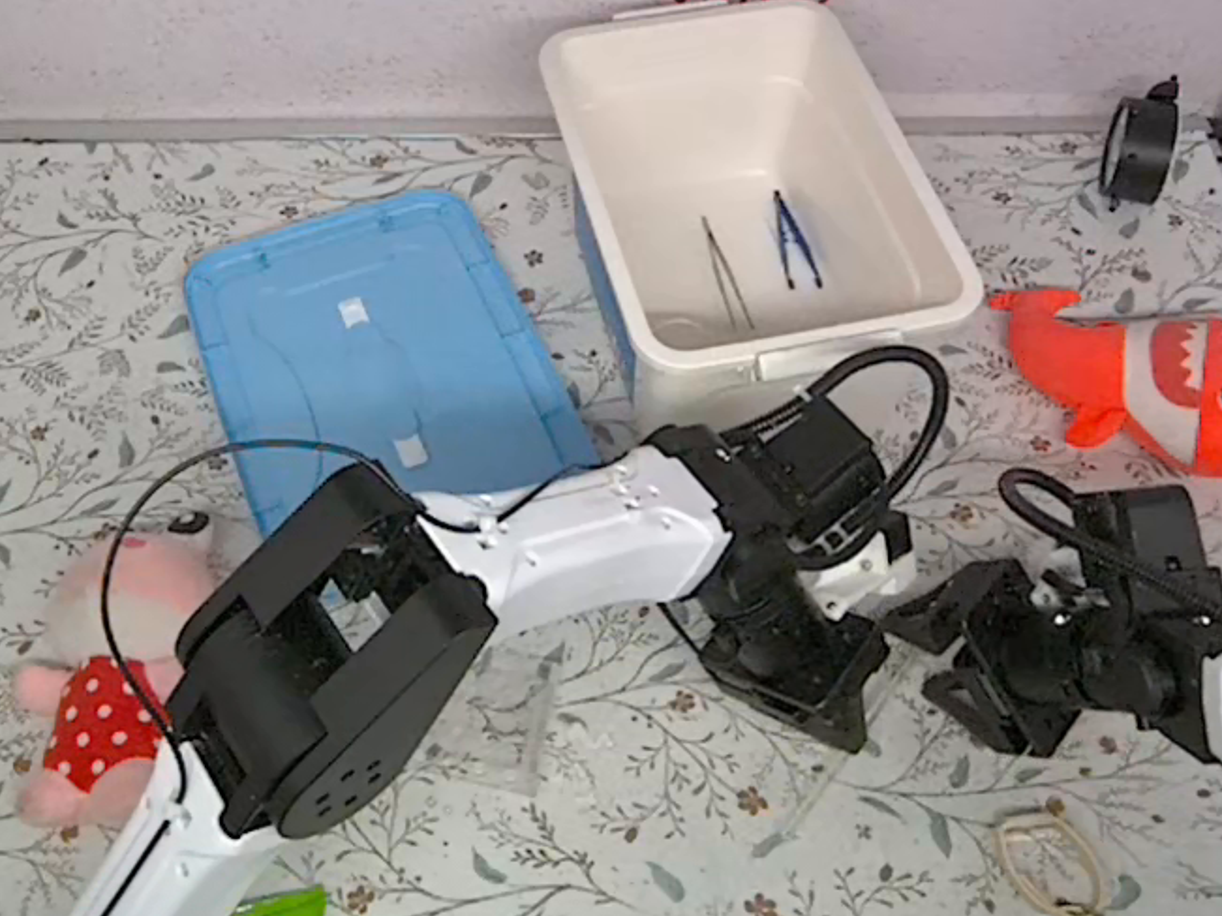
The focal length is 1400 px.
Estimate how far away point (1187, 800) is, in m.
0.872
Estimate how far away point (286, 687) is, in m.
0.555
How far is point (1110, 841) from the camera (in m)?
0.856
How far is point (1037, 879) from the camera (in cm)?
83.8
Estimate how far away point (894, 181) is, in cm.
98.8
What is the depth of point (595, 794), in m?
0.870
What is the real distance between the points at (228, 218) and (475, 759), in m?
0.509
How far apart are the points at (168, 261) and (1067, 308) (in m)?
0.731
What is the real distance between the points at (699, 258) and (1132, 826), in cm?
50.9
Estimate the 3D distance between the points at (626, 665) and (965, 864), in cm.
23.7
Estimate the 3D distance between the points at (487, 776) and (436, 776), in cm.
3.2
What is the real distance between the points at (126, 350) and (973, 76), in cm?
77.7
